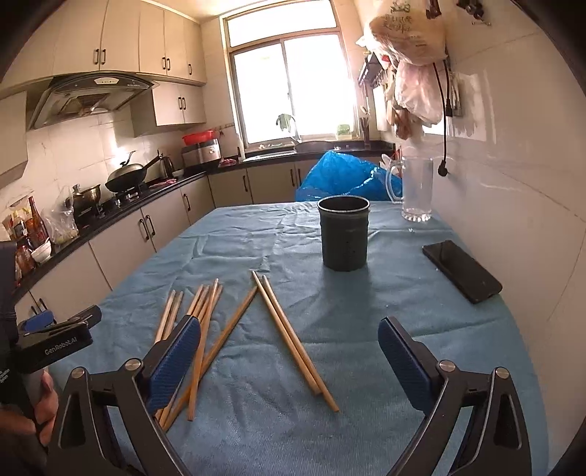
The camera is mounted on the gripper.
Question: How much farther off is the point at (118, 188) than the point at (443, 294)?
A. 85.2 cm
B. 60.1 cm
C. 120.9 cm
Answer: A

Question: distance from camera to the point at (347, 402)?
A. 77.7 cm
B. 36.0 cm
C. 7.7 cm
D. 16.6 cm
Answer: D

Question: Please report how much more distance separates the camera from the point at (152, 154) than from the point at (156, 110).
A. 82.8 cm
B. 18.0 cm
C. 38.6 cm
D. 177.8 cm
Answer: C

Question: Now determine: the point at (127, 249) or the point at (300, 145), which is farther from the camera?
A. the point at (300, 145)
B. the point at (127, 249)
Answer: A

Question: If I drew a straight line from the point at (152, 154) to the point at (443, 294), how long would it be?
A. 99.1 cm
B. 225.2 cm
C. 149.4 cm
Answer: B

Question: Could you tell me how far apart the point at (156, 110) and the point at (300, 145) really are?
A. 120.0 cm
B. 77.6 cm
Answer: A

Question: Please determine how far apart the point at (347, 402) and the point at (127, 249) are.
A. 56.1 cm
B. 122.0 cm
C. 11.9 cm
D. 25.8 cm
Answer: B

